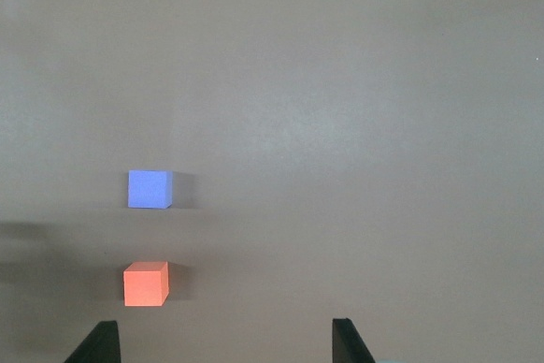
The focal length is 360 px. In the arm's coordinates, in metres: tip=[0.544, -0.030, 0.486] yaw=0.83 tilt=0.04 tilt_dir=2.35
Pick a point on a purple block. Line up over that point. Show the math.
Purple block: at (150, 189)
Spot straight below the gripper: (240, 206)
Error right in the image: about -0.145 m
Error up in the image: about 0.037 m
Image right, in the arm's axes = (cos(yaw), sin(yaw)) = (cos(0.83), sin(0.83)) = (0.675, 0.738)
Image up, in the arm's axes = (-sin(yaw), cos(yaw)) = (-0.738, 0.675)
Move = error right * image right + error up * image up = -0.145 * (0.675, 0.738) + 0.037 * (-0.738, 0.675) = (-0.125, -0.082) m
New position = tip + move = (0.544, -0.030) + (-0.125, -0.082) = (0.419, -0.112) m
Length of the move = sqrt((-0.125)^2 + (-0.082)^2) = 0.149 m
Lined up before moving (within 0.02 m)? 0.149 >= 0.02, so no
